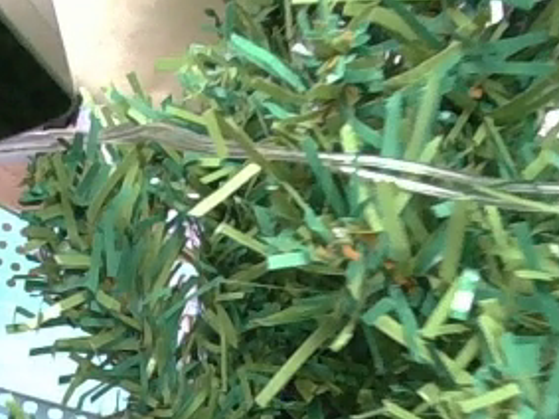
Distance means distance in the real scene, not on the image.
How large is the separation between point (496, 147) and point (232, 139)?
0.131ft

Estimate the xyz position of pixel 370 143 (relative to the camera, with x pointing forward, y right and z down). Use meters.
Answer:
(0.108, 0.012, -0.009)

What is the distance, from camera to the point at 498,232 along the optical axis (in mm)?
99

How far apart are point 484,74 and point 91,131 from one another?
0.064 meters

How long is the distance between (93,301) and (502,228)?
0.070m

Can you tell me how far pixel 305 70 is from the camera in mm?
116

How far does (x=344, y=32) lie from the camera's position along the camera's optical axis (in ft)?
0.372

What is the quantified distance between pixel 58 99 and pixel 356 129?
49 millimetres

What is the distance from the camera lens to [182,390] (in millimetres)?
142

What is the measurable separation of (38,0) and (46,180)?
3.1 cm

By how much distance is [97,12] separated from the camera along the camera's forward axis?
0.535ft

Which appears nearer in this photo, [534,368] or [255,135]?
[534,368]

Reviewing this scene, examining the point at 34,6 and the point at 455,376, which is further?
the point at 34,6

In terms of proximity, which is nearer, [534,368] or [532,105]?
[534,368]

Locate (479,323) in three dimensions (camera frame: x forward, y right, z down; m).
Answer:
(0.095, 0.023, 0.014)

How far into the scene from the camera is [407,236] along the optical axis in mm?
102

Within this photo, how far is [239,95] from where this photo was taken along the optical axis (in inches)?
4.71

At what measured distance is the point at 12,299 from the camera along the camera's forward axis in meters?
0.609

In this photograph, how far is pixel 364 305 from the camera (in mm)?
102

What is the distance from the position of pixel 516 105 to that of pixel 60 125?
0.075 m

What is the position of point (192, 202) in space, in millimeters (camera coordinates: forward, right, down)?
(123, -14, -1)
